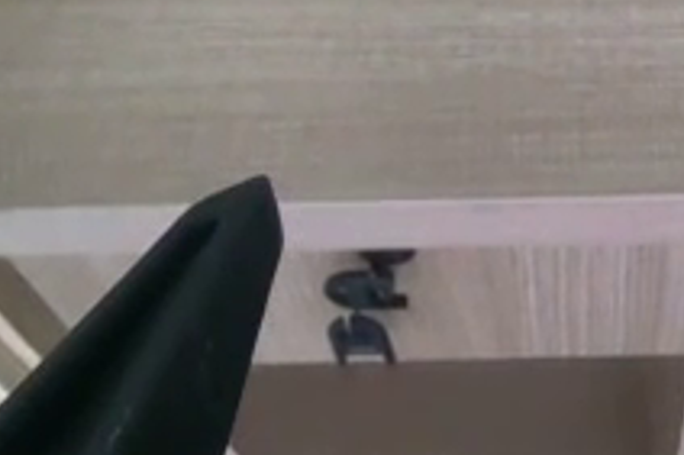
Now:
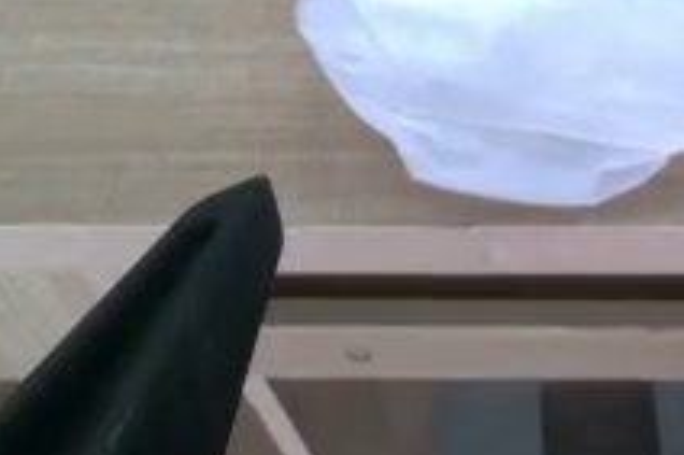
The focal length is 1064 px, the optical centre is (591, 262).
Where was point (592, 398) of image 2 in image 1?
out of view
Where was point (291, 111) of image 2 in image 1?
out of view
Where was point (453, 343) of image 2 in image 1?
out of view
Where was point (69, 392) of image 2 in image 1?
on the gripper
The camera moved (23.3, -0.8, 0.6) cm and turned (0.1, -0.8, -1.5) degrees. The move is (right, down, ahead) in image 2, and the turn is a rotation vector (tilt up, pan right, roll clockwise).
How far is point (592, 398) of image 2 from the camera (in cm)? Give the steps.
Same point in image 1: out of view, so can't triangulate
Depth ≈ 108.1 cm
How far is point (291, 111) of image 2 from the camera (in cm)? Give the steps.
Same point in image 1: out of view, so can't triangulate
Depth ≈ 37.9 cm
